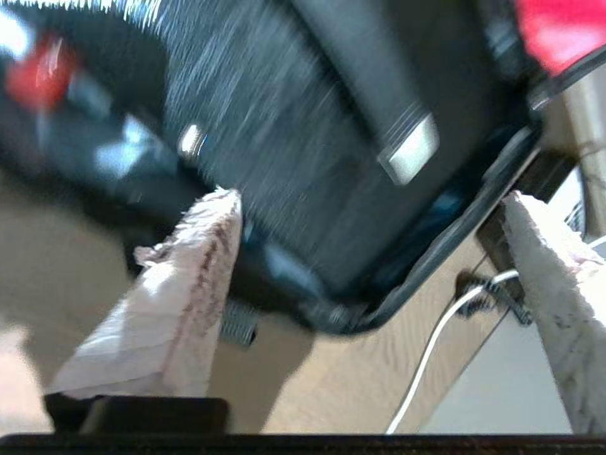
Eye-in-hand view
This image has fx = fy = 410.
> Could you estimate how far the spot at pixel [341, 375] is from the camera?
It's 48.8cm away.
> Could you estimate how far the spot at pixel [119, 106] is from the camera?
It's 15.0cm away.
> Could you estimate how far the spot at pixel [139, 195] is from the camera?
It's 16.4cm away.
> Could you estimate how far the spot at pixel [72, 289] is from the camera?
It's 29.7cm away.
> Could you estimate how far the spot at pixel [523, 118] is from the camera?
It's 25.1cm away.
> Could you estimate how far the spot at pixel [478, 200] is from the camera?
It's 24.7cm away.
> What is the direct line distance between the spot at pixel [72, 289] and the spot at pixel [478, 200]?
Roughly 28.2cm.
